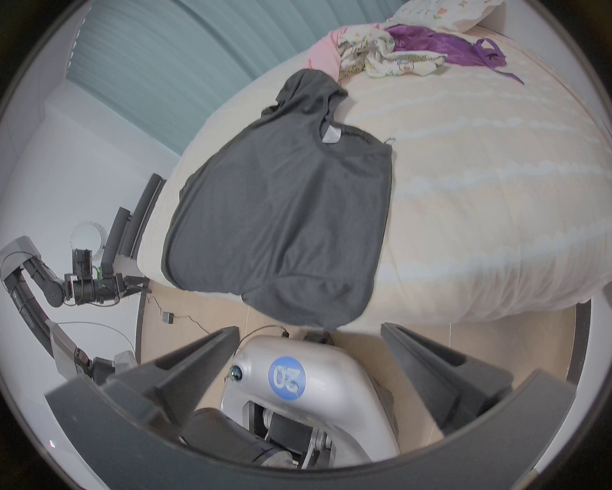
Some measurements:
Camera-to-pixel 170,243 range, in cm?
40.0

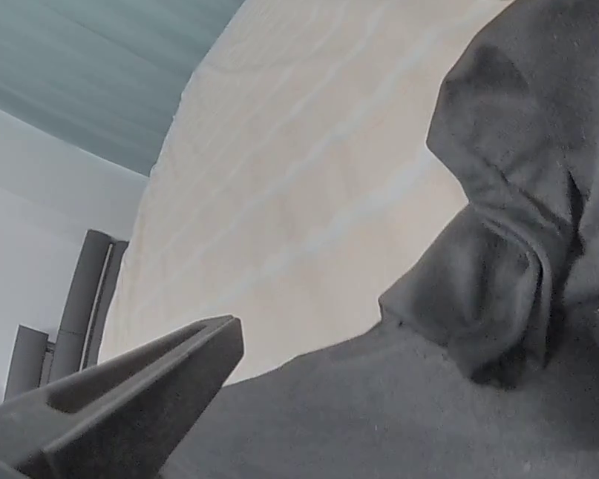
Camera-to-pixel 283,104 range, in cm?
39.1

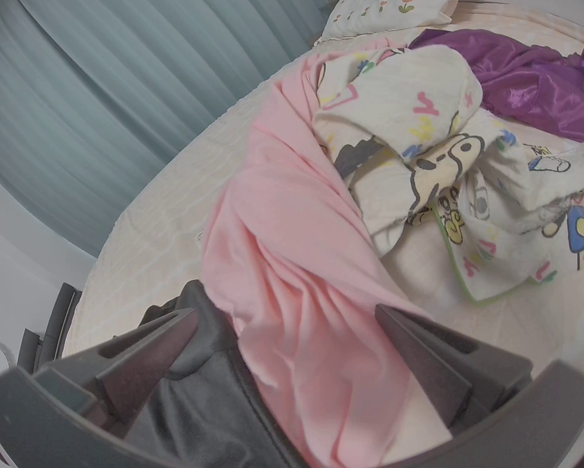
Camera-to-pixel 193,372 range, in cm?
12.9

